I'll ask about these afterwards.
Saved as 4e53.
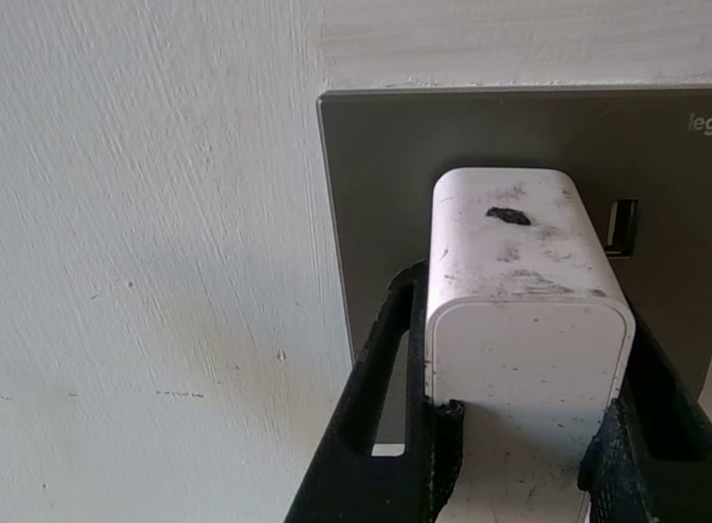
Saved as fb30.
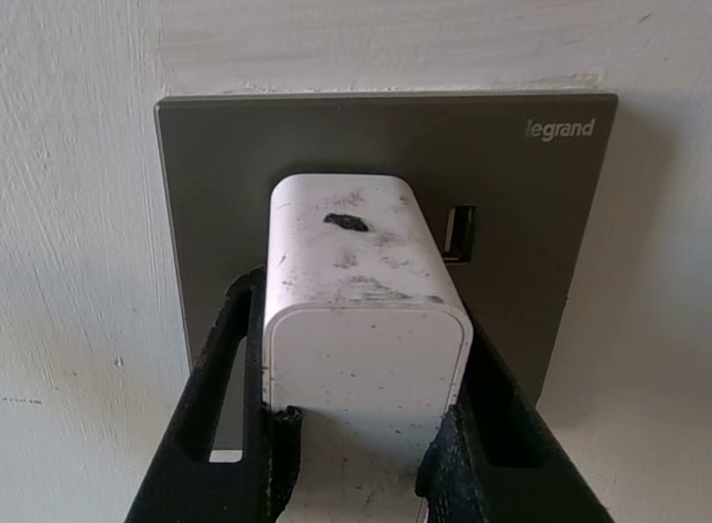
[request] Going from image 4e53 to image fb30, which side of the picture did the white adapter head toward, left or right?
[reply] Left.
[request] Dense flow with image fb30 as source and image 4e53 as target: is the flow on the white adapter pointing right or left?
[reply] Right.
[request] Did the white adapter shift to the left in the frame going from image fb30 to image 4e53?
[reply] No.
